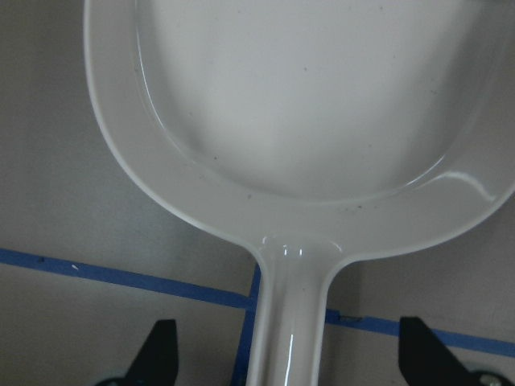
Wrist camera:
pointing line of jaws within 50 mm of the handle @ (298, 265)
yes
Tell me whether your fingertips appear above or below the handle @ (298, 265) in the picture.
below
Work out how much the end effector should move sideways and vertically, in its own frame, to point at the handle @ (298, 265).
right: 0.6 cm and up: 2.4 cm
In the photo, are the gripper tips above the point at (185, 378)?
yes
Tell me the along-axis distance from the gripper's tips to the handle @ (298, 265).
approximately 1.2 cm
